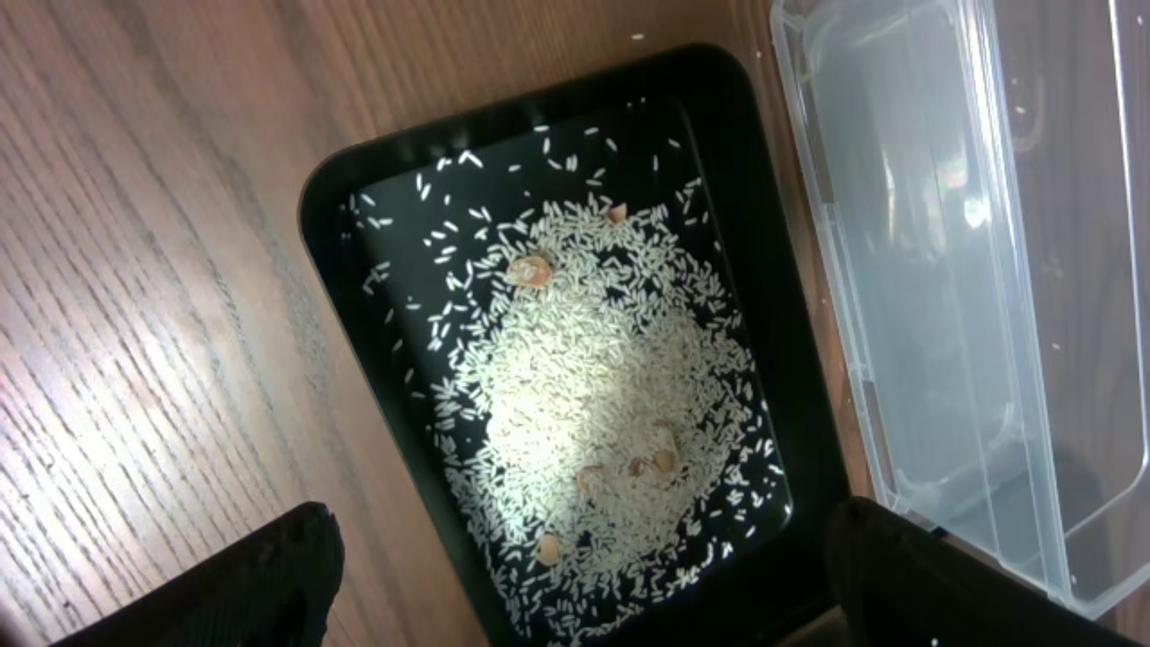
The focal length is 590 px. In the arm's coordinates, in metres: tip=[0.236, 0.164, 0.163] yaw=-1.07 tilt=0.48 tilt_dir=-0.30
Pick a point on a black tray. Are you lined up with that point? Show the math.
Black tray: pixel (751, 599)
Going straight down, the gripper lands at: (441, 351)
Gap right in the image ≈ 0.164 m
Gap up in the image ≈ -0.146 m
Image right, in the arm's axes = (cos(yaw), sin(yaw)) = (cos(-1.07), sin(-1.07)) = (0.480, -0.877)
Image up, in the arm's axes = (-sin(yaw), cos(yaw)) = (0.877, 0.480)
Move = gap right × image right + gap up × image up = 0.164 × (0.480, -0.877) + (-0.146) × (0.877, 0.480) = (-0.049, -0.214) m
New position = tip + move = (0.236, 0.164) + (-0.049, -0.214) = (0.187, -0.050) m
Distance to move = √((-0.049)² + (-0.214)²) = 0.220 m
Lined up (within 0.02 m)? 0.220 ≥ 0.02, so no
